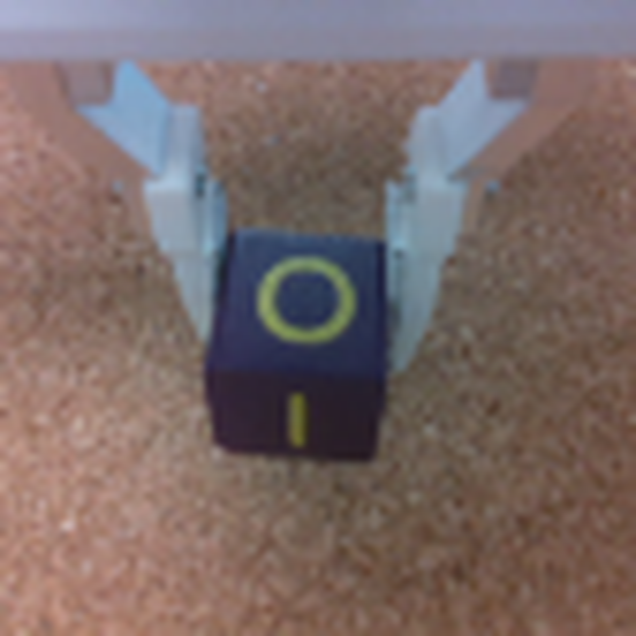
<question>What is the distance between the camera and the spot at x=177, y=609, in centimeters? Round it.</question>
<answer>Depth: 21 centimeters.</answer>
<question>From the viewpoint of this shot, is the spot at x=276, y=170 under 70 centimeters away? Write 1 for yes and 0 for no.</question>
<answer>1</answer>
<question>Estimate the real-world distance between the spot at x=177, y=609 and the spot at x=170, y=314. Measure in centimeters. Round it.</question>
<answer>Looks like 10 centimeters.</answer>
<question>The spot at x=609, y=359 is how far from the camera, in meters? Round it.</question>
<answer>Maybe 0.25 meters.</answer>
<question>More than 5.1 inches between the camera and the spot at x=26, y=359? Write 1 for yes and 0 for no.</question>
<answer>1</answer>
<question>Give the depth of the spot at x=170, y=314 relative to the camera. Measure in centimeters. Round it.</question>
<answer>Depth: 27 centimeters.</answer>
